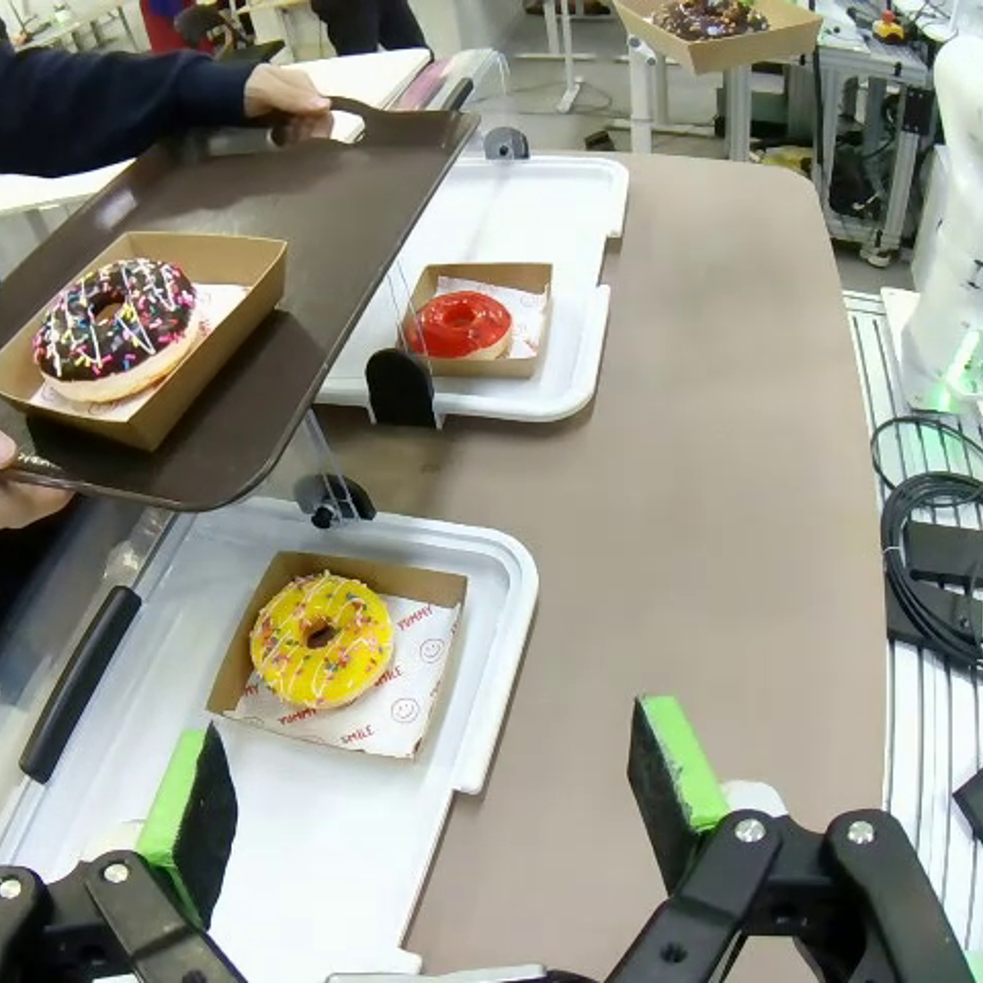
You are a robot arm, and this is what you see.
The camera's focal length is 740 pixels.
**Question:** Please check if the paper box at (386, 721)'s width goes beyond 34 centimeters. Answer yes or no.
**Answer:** no

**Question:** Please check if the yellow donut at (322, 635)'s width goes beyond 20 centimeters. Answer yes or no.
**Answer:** no

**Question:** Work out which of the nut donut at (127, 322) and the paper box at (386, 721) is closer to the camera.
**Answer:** the nut donut

